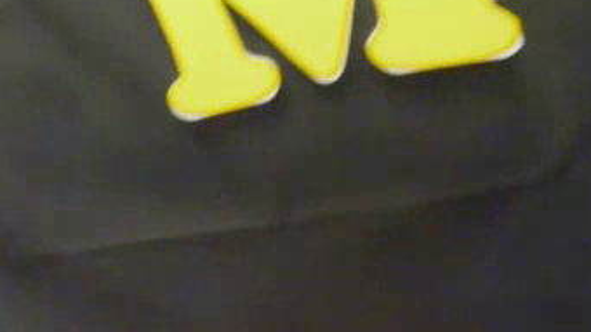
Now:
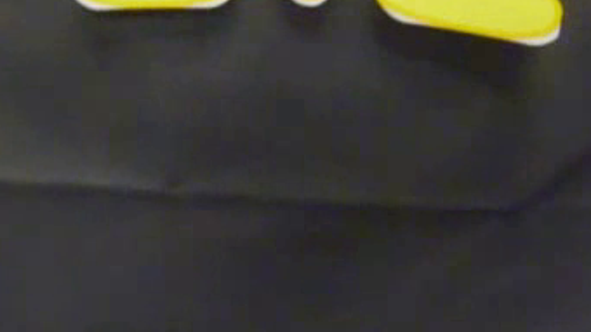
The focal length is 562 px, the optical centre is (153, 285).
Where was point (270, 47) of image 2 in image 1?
[315, 112]
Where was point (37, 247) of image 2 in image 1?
[207, 276]
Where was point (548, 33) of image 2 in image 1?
[514, 44]
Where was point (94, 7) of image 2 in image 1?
[191, 118]
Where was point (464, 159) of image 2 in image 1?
[487, 152]
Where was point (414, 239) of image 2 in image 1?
[473, 218]
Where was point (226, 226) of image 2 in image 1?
[333, 238]
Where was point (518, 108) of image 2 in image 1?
[522, 100]
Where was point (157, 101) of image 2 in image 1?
[256, 166]
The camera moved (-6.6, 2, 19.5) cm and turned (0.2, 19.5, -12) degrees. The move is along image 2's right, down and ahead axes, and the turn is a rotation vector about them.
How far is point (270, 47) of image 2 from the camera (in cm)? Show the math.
Match in image 1: (315, 112)
Lens distortion: too large to triangulate
Estimated depth ≈ 36.6 cm
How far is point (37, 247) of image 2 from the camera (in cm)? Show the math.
Match in image 1: (207, 276)
Lens distortion: too large to triangulate
Estimated depth ≈ 52.1 cm
